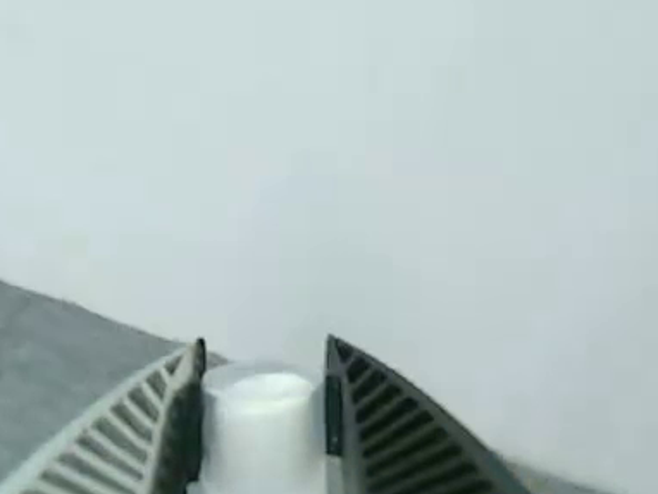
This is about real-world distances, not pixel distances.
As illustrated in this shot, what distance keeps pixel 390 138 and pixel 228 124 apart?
4.43 inches

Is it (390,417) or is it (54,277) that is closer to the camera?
(390,417)

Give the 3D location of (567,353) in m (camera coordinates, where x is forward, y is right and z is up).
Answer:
(0.625, 0.189, -0.085)

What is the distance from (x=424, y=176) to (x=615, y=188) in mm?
132

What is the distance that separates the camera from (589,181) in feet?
1.78

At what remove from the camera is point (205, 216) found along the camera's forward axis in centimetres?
57.6

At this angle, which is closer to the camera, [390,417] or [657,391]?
[390,417]

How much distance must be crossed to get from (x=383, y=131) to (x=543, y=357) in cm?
23.5

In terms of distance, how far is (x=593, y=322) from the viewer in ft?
1.99

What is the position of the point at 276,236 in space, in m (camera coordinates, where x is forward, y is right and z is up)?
(0.582, -0.040, 0.008)

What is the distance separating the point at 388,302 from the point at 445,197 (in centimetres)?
10.3

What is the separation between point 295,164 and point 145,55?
12.5cm

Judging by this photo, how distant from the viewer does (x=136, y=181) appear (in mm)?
564

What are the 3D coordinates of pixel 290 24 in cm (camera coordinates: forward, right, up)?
(49.1, -2.5, 14.1)

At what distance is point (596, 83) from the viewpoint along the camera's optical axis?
499 mm

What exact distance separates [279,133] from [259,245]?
0.10m

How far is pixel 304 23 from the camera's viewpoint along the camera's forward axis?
1.608 feet

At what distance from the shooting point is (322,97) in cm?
52.2

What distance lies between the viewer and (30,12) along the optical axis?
0.50 m

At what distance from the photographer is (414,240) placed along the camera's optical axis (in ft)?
1.89

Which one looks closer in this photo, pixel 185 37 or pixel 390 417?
pixel 390 417
